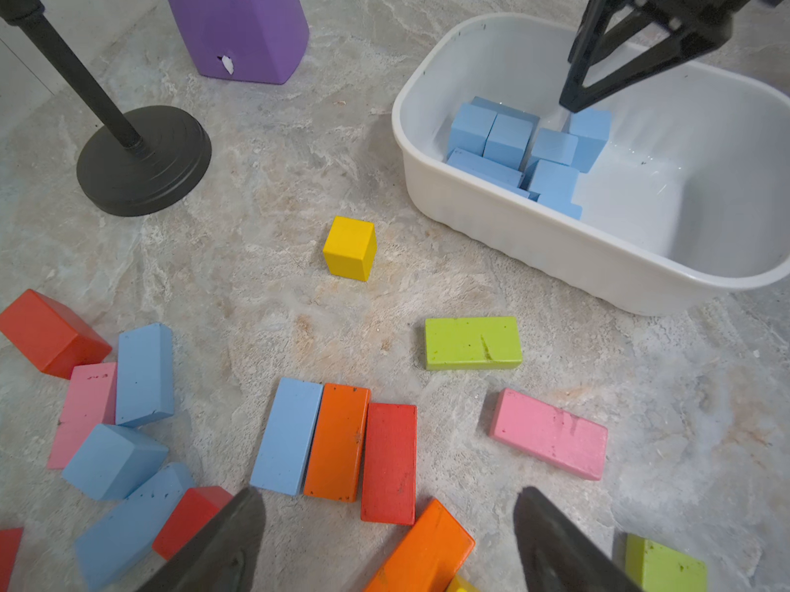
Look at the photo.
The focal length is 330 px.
**Question:** Printed on a clear overhead transparency and flipped over, which side of the blue brick near (277,471) would the pink block near (533,426) show up on, left or right?
**Answer:** left

**Question:** Sliding the blue brick near (277,471) straight sideways in the image until it meets the pink block near (533,426), which direction would it travel: left or right?
**Answer:** right

